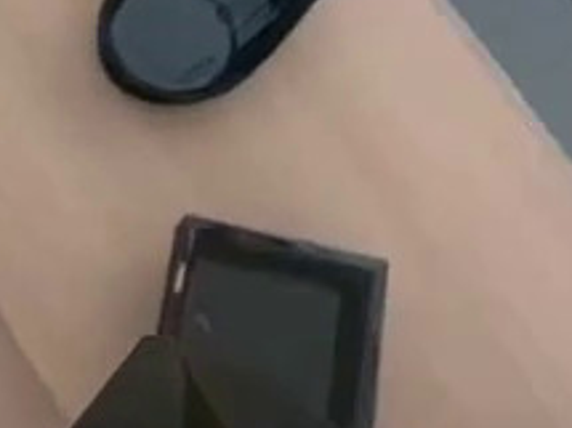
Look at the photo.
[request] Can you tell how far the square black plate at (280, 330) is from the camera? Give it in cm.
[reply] The camera depth at the square black plate at (280, 330) is 25.8 cm.
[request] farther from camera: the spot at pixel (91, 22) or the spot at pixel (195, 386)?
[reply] Checking the spot at pixel (91, 22) against the spot at pixel (195, 386), the farther from the camera turns out to be the spot at pixel (91, 22).
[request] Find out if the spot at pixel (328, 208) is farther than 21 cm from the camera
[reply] yep
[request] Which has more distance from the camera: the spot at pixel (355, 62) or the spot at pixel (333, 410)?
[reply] Between the spot at pixel (333, 410) and the spot at pixel (355, 62), the more distant from the lens is the spot at pixel (355, 62).
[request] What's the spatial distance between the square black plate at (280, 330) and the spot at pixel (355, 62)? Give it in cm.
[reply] Taking depth into account, the square black plate at (280, 330) and the spot at pixel (355, 62) are 10.7 cm apart.
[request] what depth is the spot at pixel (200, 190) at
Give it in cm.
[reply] Seen from the camera, the spot at pixel (200, 190) lies at a depth of 28.0 cm.
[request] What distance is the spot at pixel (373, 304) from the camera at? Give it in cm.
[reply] The spot at pixel (373, 304) appears at a camera distance of 26.3 cm.
